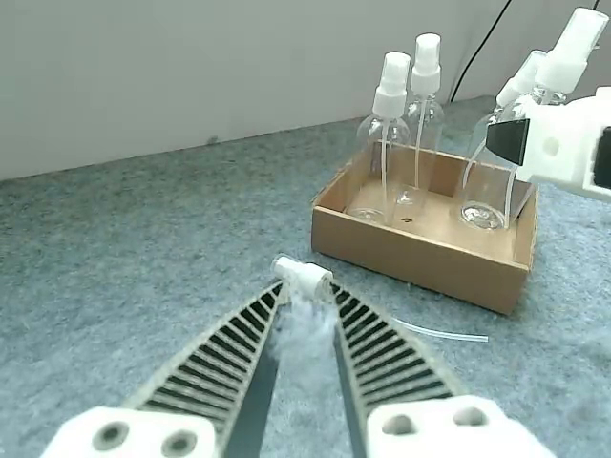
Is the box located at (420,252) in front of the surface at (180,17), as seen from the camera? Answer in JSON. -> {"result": true}
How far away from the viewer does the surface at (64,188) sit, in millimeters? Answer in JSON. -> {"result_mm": 394}
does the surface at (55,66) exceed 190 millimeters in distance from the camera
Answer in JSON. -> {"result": true}
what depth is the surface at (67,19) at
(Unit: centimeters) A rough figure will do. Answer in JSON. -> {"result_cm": 36}
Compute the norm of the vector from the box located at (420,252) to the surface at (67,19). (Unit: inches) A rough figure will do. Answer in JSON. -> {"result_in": 14}
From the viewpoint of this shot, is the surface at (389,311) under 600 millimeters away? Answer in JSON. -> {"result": true}
